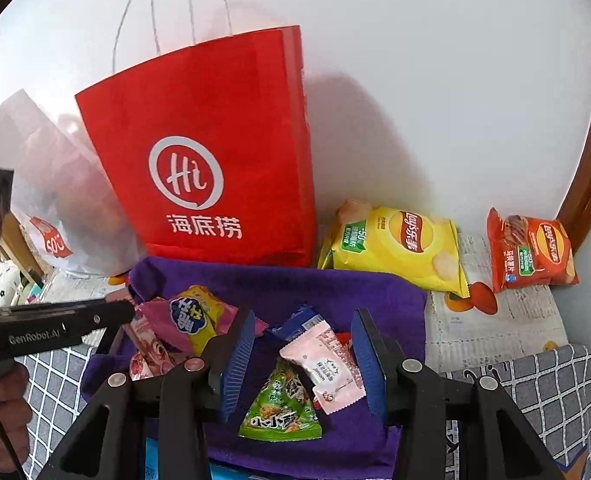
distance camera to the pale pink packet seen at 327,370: 0.20m
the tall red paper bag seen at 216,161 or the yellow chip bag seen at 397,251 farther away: the yellow chip bag
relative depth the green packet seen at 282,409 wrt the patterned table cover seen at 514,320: -0.06m
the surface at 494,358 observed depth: 0.21m
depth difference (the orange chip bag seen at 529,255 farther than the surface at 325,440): 0.08m
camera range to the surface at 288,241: 0.27m
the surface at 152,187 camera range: 0.25m
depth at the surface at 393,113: 0.28m
